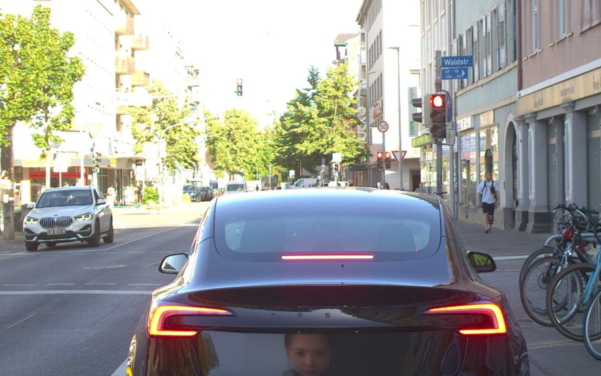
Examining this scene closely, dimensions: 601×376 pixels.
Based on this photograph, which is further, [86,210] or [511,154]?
[511,154]

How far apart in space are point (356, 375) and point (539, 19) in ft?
112

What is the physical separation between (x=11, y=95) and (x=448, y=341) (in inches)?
1579

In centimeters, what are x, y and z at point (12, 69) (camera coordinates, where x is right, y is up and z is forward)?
(-925, 380, 4488)

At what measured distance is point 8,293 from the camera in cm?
1919

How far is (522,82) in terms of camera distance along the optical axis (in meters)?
41.5

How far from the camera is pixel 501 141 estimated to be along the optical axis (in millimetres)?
46559

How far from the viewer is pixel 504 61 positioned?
4494 centimetres

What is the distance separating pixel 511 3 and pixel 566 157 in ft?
24.3

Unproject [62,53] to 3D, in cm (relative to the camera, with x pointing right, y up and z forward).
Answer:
(-919, 515, 5377)

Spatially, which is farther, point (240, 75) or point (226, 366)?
point (240, 75)

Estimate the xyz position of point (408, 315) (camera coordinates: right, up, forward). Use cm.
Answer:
(45, -53, 575)

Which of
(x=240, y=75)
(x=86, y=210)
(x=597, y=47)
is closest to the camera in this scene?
(x=597, y=47)

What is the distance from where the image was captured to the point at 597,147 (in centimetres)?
3216

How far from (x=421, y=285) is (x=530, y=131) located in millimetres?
33920

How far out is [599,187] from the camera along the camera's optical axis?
32.2 meters

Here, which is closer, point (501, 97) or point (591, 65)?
point (591, 65)

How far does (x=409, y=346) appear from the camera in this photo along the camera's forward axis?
575 cm

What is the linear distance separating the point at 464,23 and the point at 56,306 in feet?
136

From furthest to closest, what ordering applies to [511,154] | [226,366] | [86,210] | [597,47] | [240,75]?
1. [240,75]
2. [511,154]
3. [86,210]
4. [597,47]
5. [226,366]

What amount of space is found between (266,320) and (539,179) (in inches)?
1337

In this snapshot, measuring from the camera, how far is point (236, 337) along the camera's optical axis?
227 inches

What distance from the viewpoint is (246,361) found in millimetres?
5626
